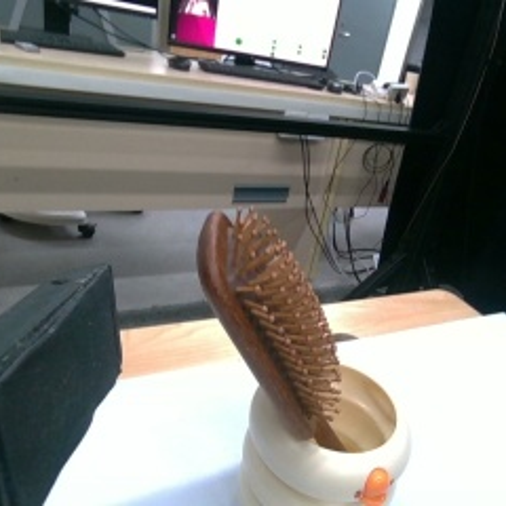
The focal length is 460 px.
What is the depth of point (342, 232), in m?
1.998
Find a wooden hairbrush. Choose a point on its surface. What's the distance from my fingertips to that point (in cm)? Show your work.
Where the fingertips would meet: pixel (322, 283), depth ≈ 11.4 cm
Wooden hairbrush: pixel (256, 285), depth ≈ 20.7 cm
Ahead = object depth - fingertip depth = 20.7 - 11.4 = 9.3 cm
Right of the fingertips ≈ -2.2 cm
Down from the fingertips ≈ 0.7 cm
Straight-line distance = √(ahead² + right² + down²) = √(9.3² + (-2.2)² + 0.7²) = 9.6 cm
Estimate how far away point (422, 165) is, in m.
1.461
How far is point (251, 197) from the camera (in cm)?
158.9
